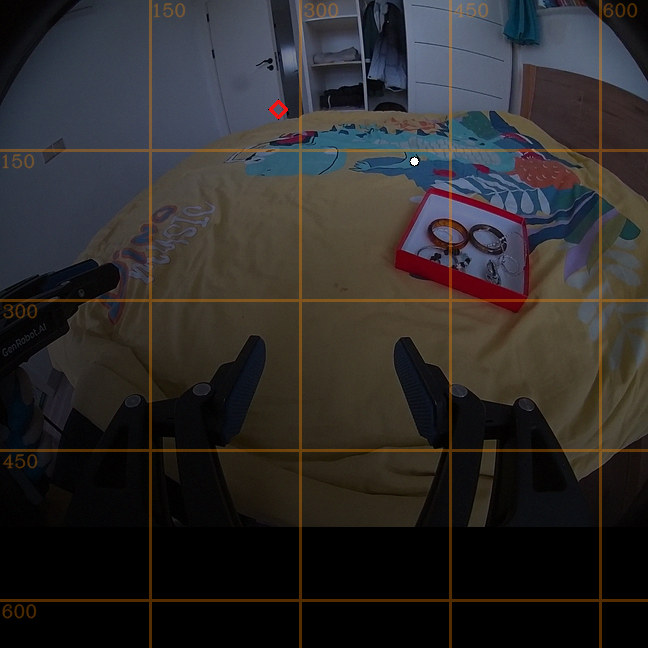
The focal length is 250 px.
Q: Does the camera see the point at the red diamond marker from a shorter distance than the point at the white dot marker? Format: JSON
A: {"result": false}
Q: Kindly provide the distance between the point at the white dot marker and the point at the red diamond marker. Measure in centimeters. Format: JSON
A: {"result_cm": 162.1}
